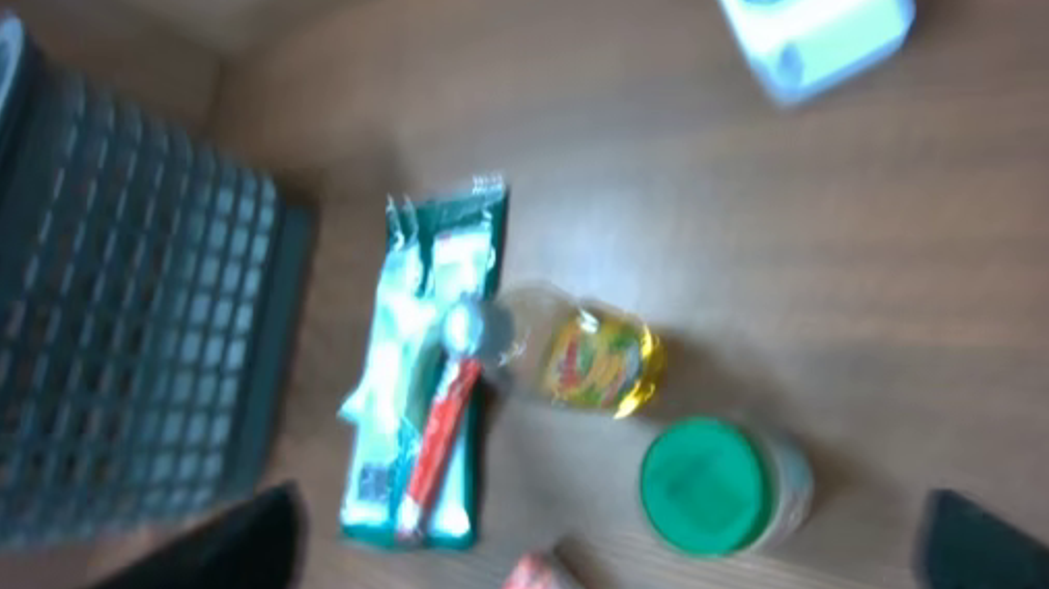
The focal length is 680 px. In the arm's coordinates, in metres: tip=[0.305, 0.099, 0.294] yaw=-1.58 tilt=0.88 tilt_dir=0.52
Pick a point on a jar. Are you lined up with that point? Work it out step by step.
Jar: at (726, 471)
Going straight down, the gripper lands at: (923, 495)
Gap right in the image ≈ -0.074 m
Gap up in the image ≈ 0.011 m
Image right, in the arm's axes = (cos(yaw), sin(yaw)) = (cos(-1.58), sin(-1.58)) = (-0.009, -1.000)
Image up, in the arm's axes = (-sin(yaw), cos(yaw)) = (1.000, -0.009)
Move = gap right × image right + gap up × image up = -0.074 × (-0.009, -1.000) + 0.011 × (1.000, -0.009) = (0.012, 0.074) m
Target = tip + move = (0.305, 0.099) + (0.012, 0.074) = (0.317, 0.173) m
Distance to move = √(0.012² + 0.074²) = 0.075 m
Lined up (within 0.02 m)? 0.075 ≥ 0.02, so no
